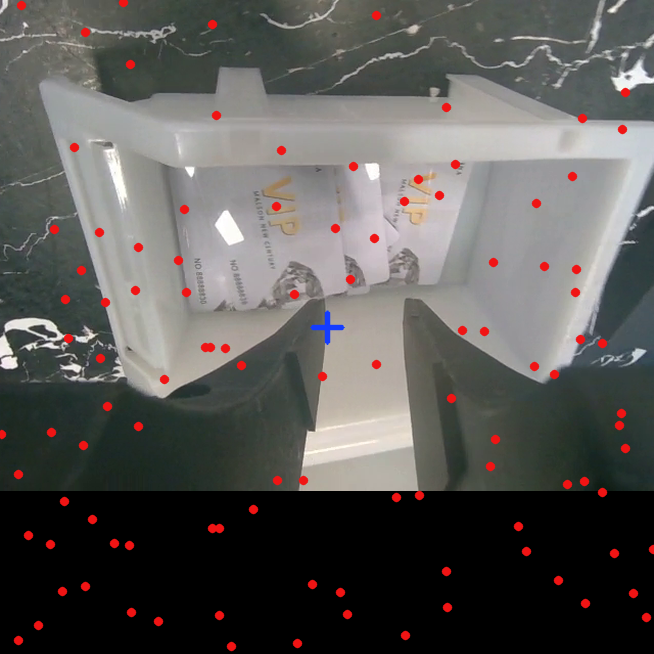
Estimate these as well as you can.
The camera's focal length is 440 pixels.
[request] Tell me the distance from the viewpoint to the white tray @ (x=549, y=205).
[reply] approximately 16.5 cm
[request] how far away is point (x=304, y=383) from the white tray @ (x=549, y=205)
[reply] approximately 11.9 cm
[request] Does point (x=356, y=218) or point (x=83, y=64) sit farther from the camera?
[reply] point (x=356, y=218)
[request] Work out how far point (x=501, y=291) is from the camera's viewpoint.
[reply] approximately 20.4 cm
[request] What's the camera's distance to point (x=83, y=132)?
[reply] approximately 13.0 cm
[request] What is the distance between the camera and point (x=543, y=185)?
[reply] approximately 16.8 cm
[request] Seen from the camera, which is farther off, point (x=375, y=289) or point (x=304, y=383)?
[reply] point (x=375, y=289)
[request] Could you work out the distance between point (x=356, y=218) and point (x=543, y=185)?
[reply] approximately 7.9 cm
